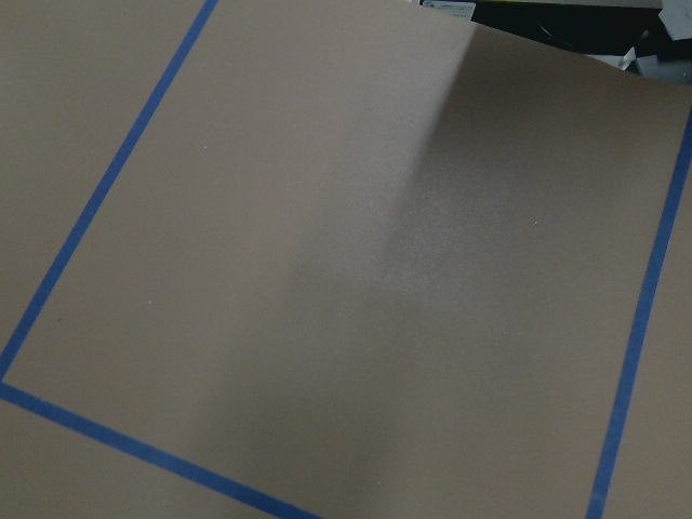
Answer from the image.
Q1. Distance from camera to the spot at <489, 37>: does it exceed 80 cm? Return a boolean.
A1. false

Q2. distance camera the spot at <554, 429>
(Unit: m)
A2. Maybe 0.332 m.

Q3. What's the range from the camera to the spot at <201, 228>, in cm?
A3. Looks like 36.7 cm.

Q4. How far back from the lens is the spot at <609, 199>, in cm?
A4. 37.5 cm.

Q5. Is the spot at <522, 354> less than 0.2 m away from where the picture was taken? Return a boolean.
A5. false

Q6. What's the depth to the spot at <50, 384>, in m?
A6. 0.337 m or so.

